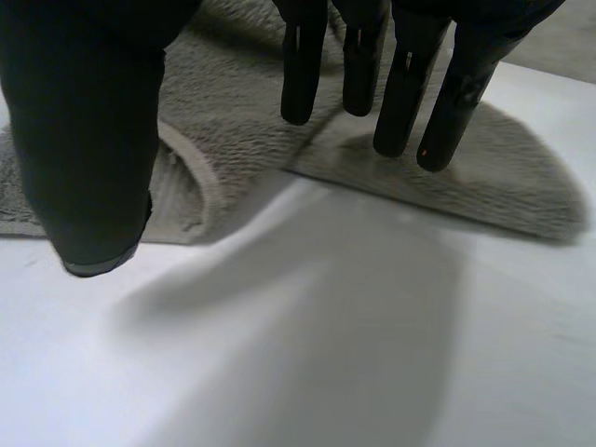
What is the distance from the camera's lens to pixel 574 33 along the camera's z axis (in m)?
0.512

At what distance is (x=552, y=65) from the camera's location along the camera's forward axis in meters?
0.540

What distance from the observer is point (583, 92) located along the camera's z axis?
472mm

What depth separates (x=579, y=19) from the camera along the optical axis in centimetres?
50.3

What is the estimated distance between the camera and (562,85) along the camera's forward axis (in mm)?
493

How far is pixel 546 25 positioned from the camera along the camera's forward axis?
52.8 centimetres
